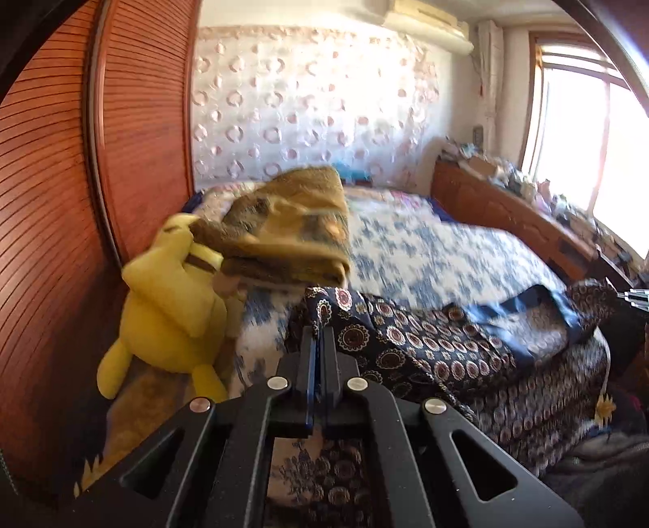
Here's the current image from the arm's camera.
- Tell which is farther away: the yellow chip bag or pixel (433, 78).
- Can't see any yellow chip bag
- Find a yellow plush toy. Give the pixel, then the depth in centimeters.
- (170, 309), 33.7 centimetres
- Give the depth of pixel (183, 174) relative to the camera. Give it in centimeters.
- 100.2 centimetres
- Give a pixel on a folded olive blanket, and its distance along the optical axis in centimeters.
- (292, 228), 32.0 centimetres
- Identify the one closer to the camera: pixel (420, 213) or pixel (208, 373).
- Pixel (208, 373)
